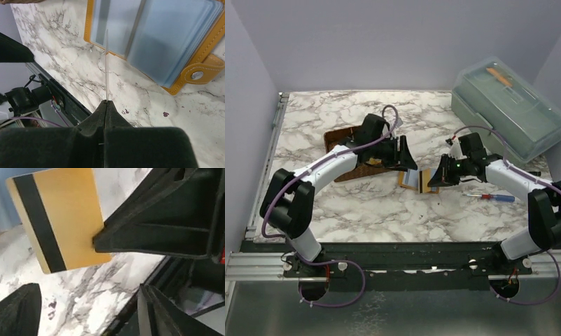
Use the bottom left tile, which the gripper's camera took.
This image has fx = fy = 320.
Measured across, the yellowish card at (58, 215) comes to 5.3 cm.
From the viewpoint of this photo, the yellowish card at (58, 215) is 21.5 cm away.
